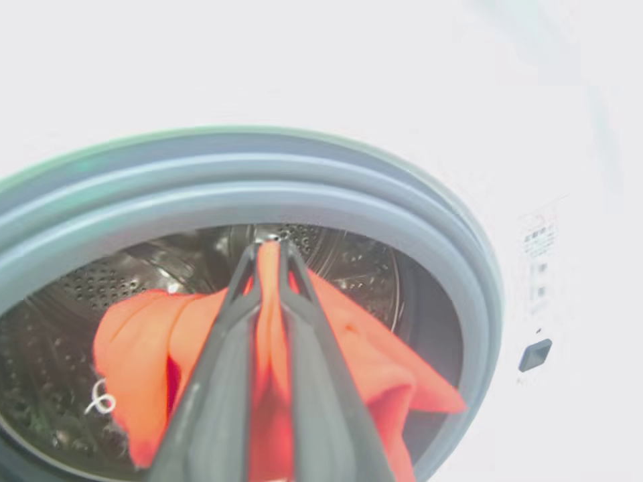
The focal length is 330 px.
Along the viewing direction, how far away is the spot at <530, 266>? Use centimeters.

19.7 centimeters

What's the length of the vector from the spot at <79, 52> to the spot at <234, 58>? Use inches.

1.8 inches

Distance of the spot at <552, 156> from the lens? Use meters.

0.162 meters

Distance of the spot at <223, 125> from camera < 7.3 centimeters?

no

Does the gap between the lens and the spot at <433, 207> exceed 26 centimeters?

no

